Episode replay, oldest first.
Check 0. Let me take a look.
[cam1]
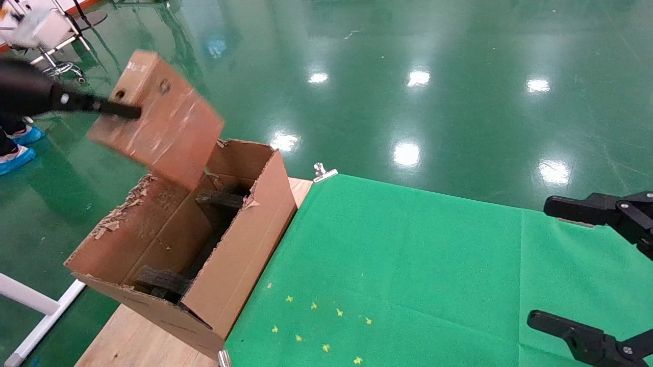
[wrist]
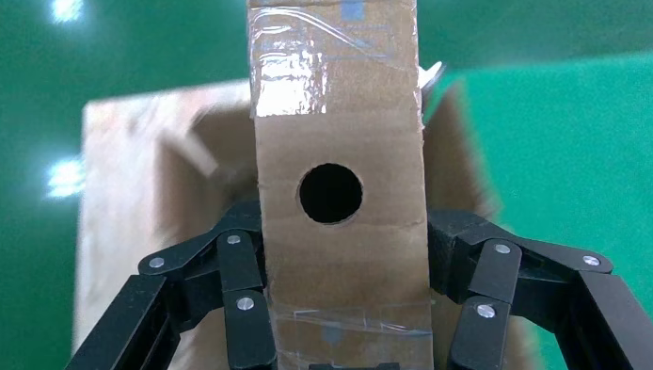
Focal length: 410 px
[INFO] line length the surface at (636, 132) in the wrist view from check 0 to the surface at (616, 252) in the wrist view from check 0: 17.7 cm
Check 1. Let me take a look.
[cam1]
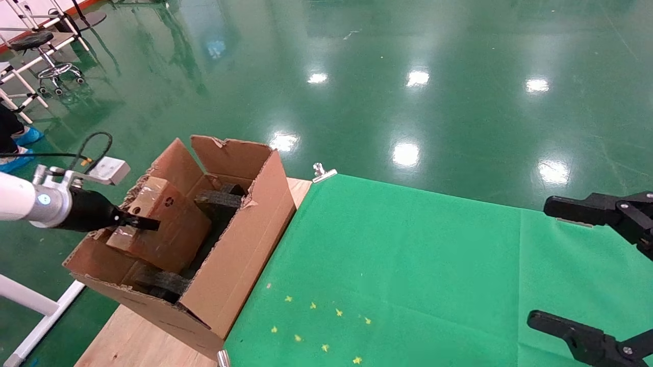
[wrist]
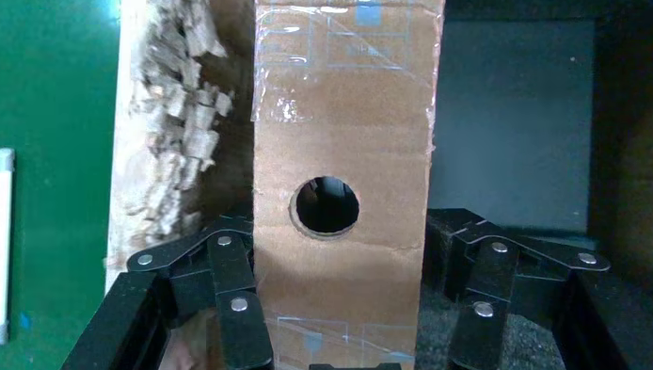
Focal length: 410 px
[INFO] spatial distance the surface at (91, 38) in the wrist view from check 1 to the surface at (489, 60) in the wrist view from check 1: 33.0 cm
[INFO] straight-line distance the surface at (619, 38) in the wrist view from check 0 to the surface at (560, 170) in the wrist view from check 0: 22.6 cm
